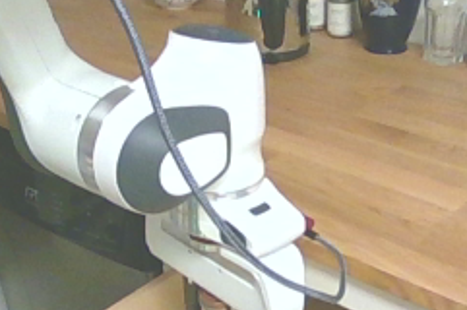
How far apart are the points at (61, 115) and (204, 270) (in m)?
0.214
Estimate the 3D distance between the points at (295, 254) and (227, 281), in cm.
7.8
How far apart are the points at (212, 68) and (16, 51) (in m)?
0.148
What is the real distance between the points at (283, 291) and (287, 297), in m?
0.008
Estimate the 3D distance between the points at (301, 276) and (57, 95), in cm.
25.6
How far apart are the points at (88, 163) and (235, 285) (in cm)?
19.3
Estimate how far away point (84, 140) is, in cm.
57.3
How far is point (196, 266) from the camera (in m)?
0.738
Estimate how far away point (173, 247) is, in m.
0.758
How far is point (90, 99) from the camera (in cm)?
58.3
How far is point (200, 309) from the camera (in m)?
0.775
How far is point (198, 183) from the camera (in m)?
0.590
